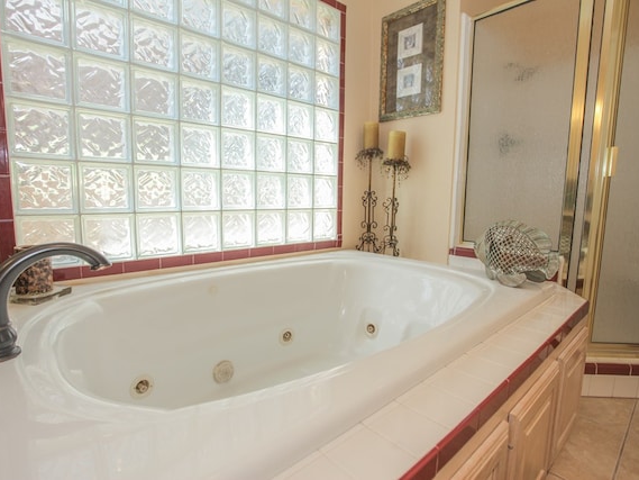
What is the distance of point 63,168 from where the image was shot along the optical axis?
3.54ft

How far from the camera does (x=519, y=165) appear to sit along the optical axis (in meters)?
1.61

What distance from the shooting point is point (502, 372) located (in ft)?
2.07

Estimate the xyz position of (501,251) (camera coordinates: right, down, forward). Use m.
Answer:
(0.63, 0.04, 1.17)

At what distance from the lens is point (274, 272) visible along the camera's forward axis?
140cm

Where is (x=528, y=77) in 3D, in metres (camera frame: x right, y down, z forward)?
(0.97, -0.76, 1.56)

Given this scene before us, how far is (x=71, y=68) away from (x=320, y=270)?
3.92ft

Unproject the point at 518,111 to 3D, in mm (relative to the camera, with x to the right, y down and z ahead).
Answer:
(943, -609, 1594)

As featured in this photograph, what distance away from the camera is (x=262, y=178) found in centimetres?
160

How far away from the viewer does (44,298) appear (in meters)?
0.90

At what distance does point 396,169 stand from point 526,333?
1281mm

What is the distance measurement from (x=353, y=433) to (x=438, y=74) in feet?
6.02

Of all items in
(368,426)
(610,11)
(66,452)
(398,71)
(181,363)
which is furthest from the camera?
(398,71)

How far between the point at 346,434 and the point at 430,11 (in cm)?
205

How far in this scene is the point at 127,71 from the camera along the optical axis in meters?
1.17

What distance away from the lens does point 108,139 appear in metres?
1.16

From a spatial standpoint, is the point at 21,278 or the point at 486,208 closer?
the point at 21,278

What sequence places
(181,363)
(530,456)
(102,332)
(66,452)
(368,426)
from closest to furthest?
(66,452) < (368,426) < (530,456) < (102,332) < (181,363)

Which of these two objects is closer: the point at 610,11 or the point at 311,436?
the point at 311,436

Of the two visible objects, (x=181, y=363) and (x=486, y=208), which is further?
(x=486, y=208)

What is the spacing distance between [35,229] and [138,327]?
0.48 meters

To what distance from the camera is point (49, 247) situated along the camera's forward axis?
0.62m

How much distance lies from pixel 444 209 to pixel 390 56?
0.96 metres
